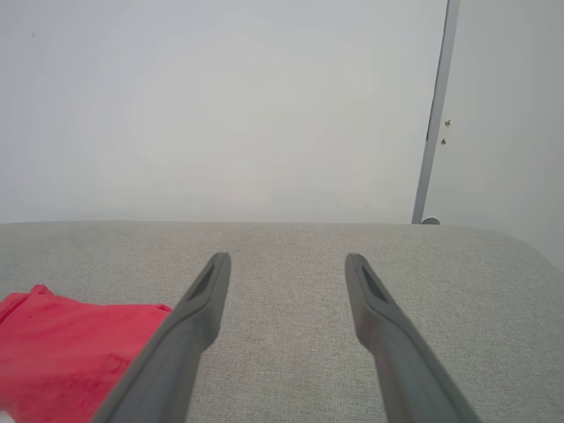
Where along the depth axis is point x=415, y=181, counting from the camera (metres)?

The camera is 0.601 metres from point x=415, y=181.

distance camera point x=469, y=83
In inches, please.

Roughly 22.0 inches.

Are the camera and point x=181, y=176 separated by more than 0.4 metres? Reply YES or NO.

YES

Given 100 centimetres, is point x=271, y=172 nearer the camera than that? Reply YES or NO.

YES

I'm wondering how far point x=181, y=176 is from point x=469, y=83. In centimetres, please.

I'd say 62.9 centimetres.

